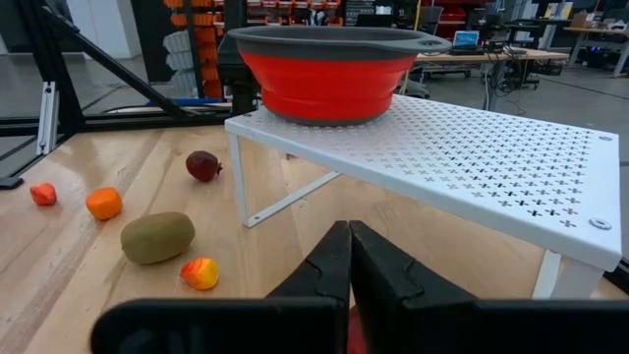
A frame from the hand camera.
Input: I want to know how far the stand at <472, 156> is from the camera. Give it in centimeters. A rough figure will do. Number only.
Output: 25
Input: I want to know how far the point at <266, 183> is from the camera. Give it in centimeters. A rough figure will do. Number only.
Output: 49
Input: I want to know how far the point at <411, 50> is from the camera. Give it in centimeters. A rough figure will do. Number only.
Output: 23
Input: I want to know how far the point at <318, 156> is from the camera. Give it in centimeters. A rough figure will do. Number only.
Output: 26
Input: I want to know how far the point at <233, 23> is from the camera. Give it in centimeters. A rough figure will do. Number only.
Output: 66
